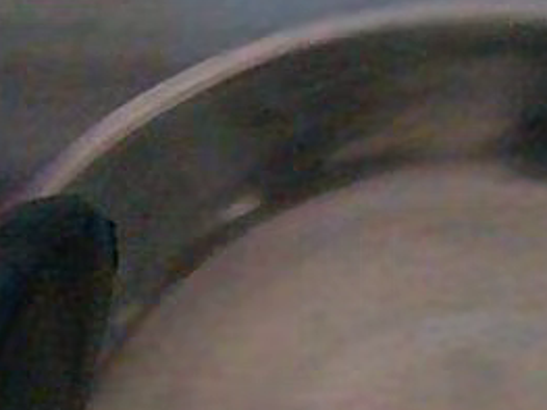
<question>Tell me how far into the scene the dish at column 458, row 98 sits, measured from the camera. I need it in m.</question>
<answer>0.149</answer>
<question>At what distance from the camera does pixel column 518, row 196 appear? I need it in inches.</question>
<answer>5.8</answer>
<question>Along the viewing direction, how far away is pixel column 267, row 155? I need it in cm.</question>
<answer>15.2</answer>
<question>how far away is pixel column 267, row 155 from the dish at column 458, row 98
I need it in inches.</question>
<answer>1.4</answer>
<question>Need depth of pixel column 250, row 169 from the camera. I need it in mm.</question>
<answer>152</answer>
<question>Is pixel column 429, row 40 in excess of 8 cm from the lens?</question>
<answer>yes</answer>
